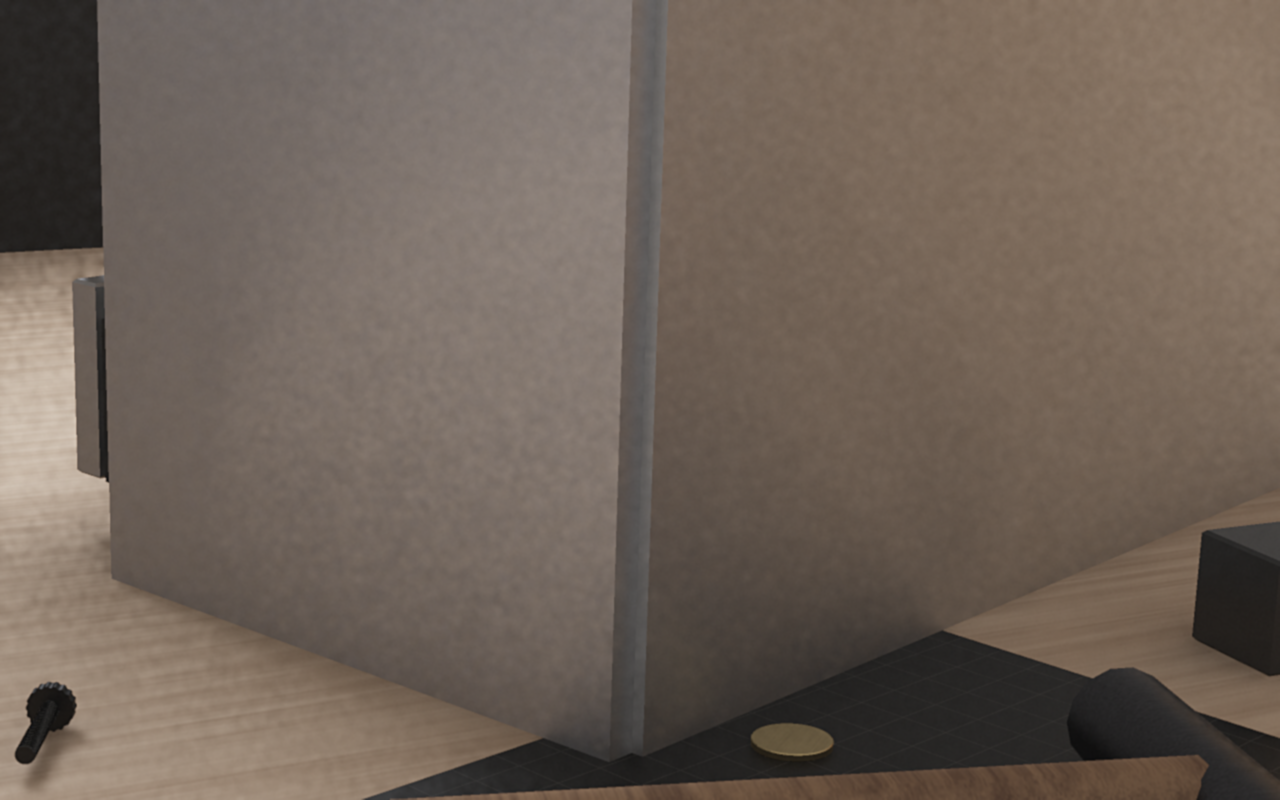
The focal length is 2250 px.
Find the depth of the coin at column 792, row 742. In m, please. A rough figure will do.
0.56 metres

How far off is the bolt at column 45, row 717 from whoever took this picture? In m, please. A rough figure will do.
0.55 metres

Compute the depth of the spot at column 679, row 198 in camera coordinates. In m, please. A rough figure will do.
0.53 metres

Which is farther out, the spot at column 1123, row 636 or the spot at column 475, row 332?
the spot at column 1123, row 636

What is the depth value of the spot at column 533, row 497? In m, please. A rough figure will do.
0.55 metres

